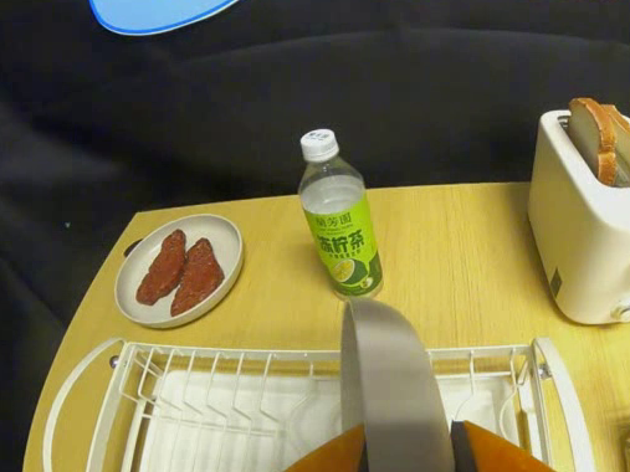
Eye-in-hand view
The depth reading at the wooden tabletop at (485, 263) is 43.9 cm.
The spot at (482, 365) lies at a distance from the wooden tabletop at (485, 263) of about 15.4 cm.
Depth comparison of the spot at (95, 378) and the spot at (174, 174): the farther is the spot at (174, 174).
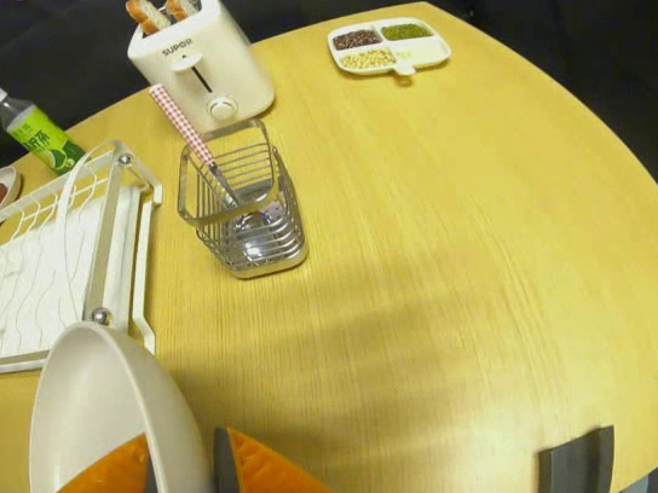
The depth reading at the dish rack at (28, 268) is 41.9 cm.
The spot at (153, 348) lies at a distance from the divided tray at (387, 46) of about 49.5 cm.
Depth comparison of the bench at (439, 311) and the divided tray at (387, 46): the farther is the divided tray.
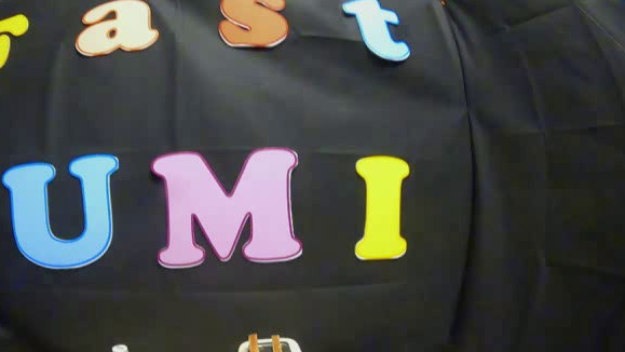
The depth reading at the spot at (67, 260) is 67.4 cm.
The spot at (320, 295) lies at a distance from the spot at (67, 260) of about 64.4 cm.
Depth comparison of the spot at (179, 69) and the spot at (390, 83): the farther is the spot at (390, 83).
